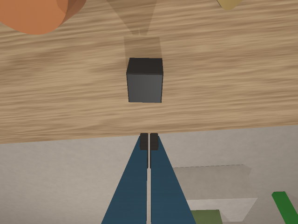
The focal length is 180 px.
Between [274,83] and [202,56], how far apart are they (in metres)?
0.079

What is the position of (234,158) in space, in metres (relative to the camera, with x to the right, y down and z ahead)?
(0.738, 0.402, 1.524)

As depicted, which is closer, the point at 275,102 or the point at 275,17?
the point at 275,17

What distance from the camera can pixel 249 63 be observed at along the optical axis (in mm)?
159

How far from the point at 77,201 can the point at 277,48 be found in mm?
2546

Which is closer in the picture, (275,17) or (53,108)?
(275,17)

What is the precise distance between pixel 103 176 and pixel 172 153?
758mm

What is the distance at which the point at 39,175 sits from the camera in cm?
177.5

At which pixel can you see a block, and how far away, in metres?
(145,79), 0.139 metres

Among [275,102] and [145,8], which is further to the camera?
[275,102]

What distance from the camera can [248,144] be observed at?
138.9 cm

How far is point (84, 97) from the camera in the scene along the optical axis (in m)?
0.188

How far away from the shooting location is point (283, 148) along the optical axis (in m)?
1.422

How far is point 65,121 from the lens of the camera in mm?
212

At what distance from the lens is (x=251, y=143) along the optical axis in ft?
4.529

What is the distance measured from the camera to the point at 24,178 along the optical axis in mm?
1819

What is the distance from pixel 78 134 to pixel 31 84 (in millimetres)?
80

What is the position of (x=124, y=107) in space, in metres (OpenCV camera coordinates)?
(-0.027, -0.005, 0.195)
